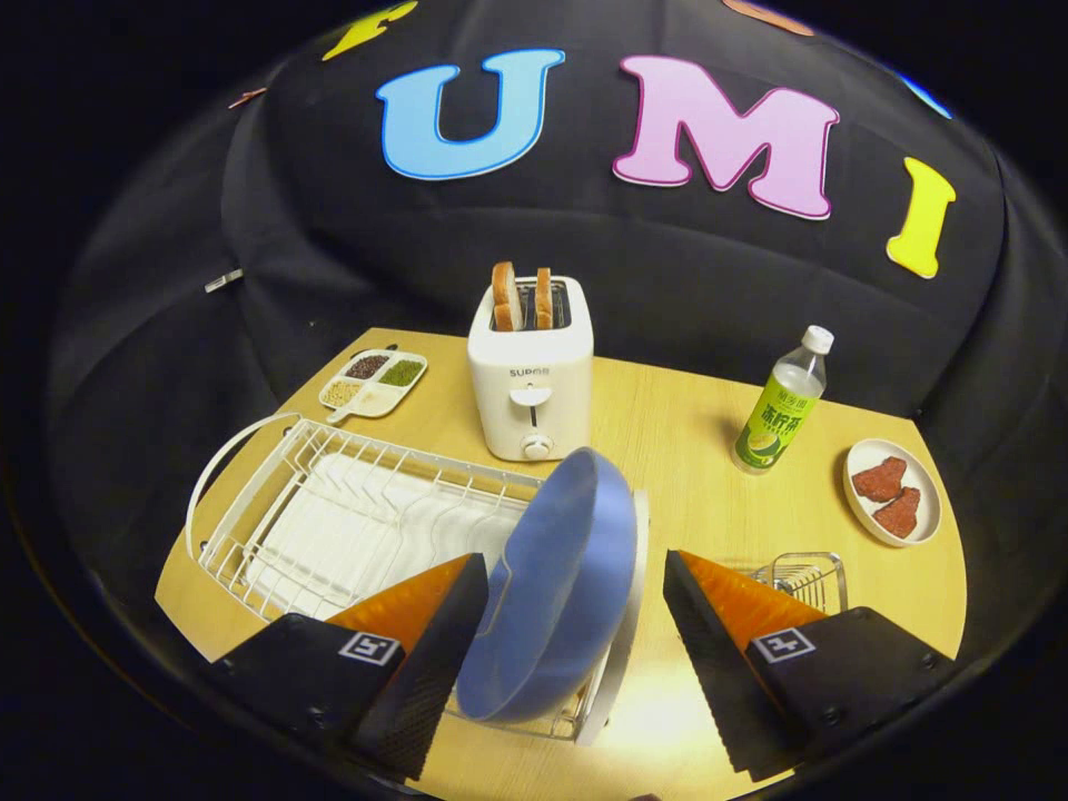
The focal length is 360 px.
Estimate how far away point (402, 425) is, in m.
0.446
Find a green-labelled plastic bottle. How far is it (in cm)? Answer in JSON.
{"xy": [792, 391], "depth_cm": 32.5}
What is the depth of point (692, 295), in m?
0.543
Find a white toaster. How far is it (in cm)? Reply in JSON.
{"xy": [531, 365], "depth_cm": 31.3}
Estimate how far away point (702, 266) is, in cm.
50.3
